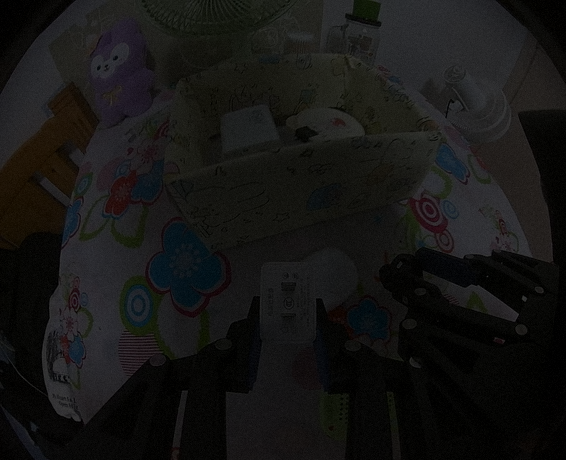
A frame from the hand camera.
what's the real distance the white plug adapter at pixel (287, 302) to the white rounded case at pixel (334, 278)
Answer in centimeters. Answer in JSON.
{"result_cm": 7.1}

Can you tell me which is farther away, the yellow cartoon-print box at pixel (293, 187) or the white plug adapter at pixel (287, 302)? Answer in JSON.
{"result": "yellow cartoon-print box"}

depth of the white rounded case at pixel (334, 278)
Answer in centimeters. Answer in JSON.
{"result_cm": 15.8}

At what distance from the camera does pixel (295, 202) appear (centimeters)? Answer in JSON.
{"result_cm": 14.2}

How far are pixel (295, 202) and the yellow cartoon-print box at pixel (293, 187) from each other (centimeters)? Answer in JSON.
{"result_cm": 1.7}

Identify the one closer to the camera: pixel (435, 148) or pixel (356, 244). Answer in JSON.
{"result": "pixel (435, 148)"}

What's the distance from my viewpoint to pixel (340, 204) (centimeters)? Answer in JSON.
{"result_cm": 16.5}

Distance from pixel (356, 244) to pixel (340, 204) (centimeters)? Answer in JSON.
{"result_cm": 4.4}

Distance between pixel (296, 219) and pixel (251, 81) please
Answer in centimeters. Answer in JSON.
{"result_cm": 15.3}

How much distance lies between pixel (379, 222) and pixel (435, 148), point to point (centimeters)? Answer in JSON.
{"result_cm": 9.3}

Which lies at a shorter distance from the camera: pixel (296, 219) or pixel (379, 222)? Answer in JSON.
{"result": "pixel (296, 219)"}

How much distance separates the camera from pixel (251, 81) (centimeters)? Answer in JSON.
{"result_cm": 17.2}

